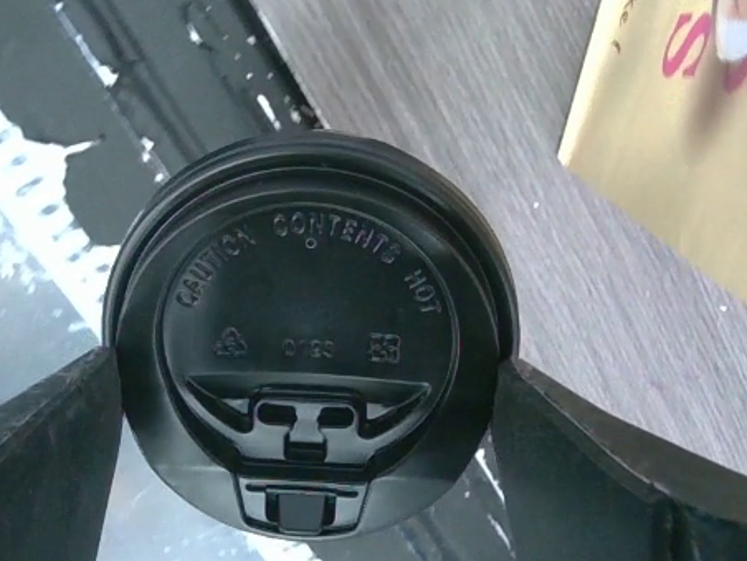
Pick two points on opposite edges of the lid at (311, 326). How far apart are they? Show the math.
True span ≈ 8.3 cm
Edges: (265, 139), (363, 531)
Span in the image = sqrt((363 - 265)^2 + (531 - 139)^2) = 404 px
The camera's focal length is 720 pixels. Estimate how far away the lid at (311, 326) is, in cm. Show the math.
Distance = focal length * true span / span in the image = 720 * 8.3 / 404 = 14.8 cm
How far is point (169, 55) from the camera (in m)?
0.274
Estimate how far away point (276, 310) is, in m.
0.138
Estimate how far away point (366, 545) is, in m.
0.349
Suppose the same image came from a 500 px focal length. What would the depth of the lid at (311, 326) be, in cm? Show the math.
Distance = focal length * true span / span in the image = 500 * 8.3 / 404 = 10.3 cm
